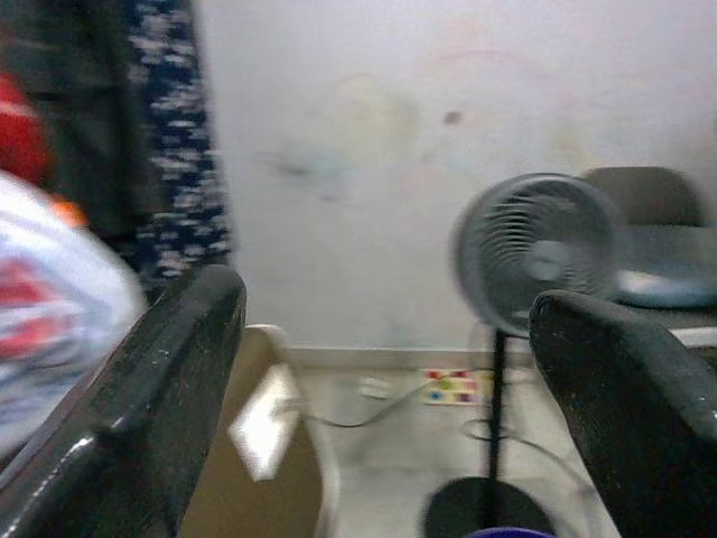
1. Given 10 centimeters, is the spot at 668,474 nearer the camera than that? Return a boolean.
true
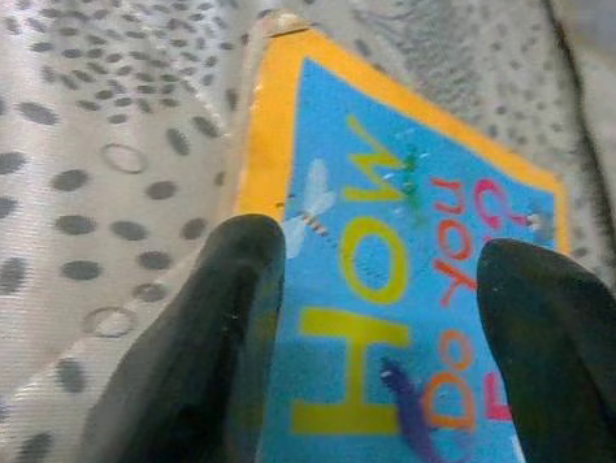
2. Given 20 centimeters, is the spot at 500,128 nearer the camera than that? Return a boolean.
false
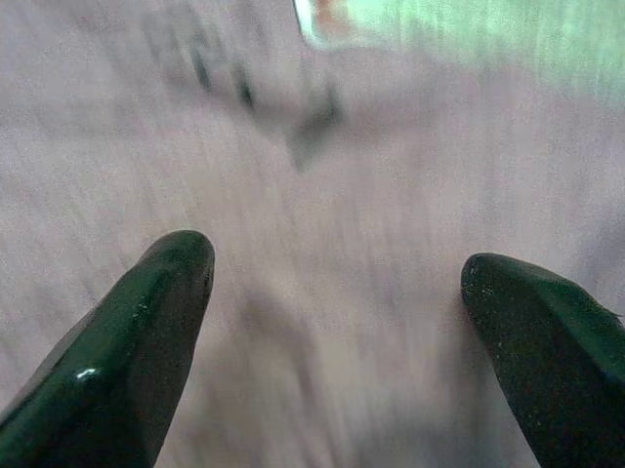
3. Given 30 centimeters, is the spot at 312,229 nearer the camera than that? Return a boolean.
true
